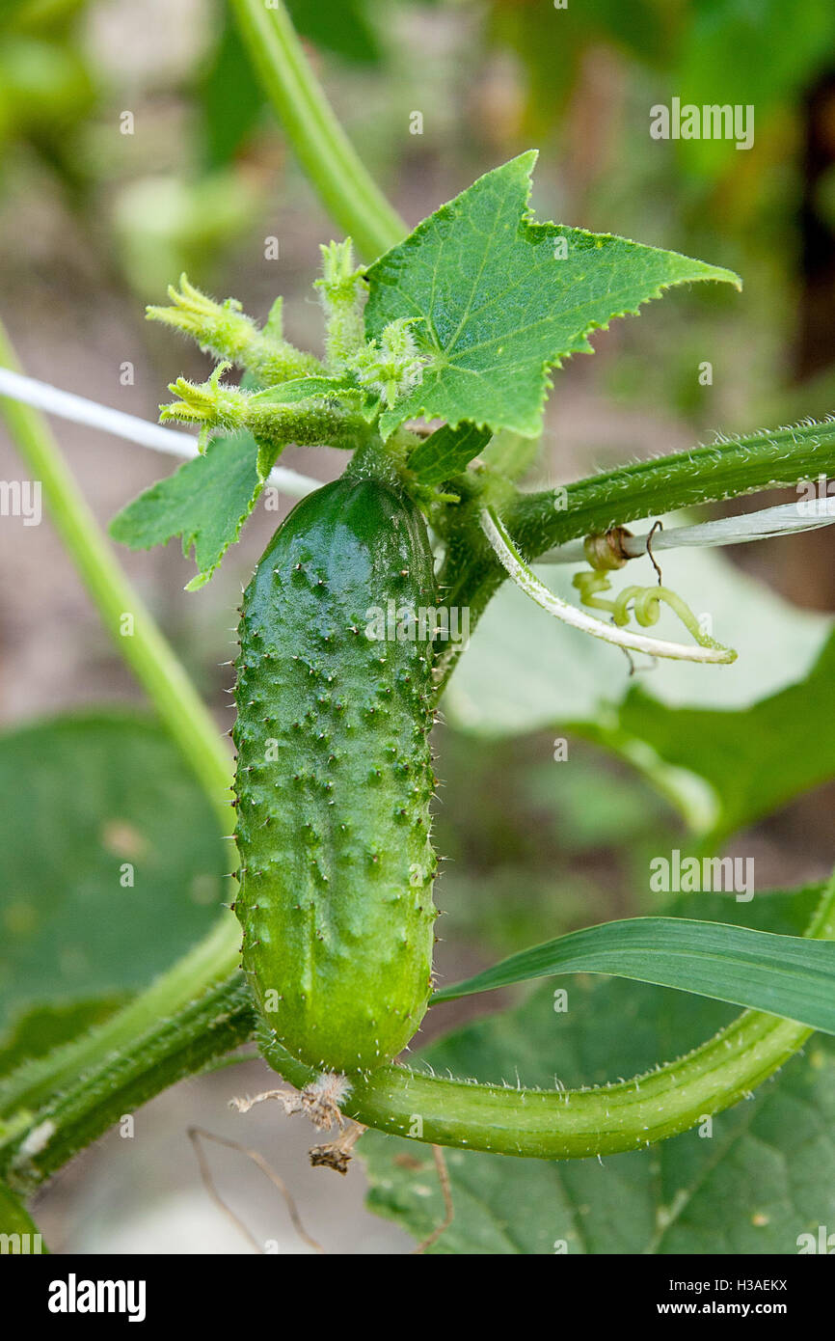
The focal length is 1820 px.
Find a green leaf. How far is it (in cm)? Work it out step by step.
Location: (508, 299)
Endpoints: (368, 334), (725, 270)
Apparent size = √((725 - 368)² + (334 - 270)²) = 363 px
True size ≈ 5.4 cm
Distance = focal length × true size / apparent size = 1820 × 5.4 / 363 = 27.1 cm
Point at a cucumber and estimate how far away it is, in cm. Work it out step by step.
Location: (336, 778)
Endpoints: (336, 480), (336, 1068)
Apparent size = 1068 - 480 = 588 px
True size ≈ 9.0 cm
Distance = focal length × true size / apparent size = 1820 × 9.0 / 588 = 27.9 cm
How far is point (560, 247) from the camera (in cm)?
27.2
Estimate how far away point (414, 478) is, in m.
0.293
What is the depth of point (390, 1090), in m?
0.290
